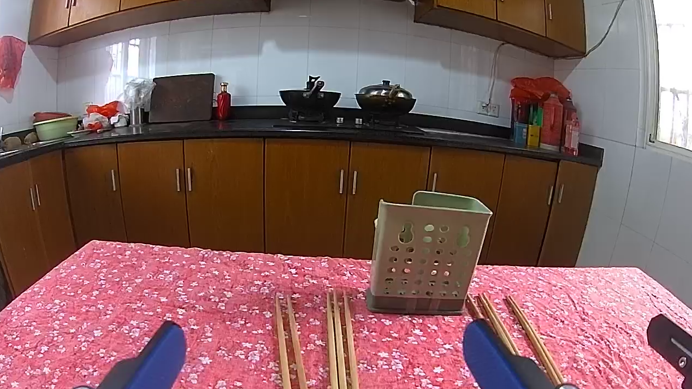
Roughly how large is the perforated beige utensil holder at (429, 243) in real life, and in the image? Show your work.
Actual size ≈ 15.3 cm
Edges: (421, 313), (437, 192)
Size in pixels = √((437 − 421)² + (313 − 192)²) = 122 px
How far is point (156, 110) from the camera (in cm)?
175.8
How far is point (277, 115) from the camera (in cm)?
187.4
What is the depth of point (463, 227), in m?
0.356
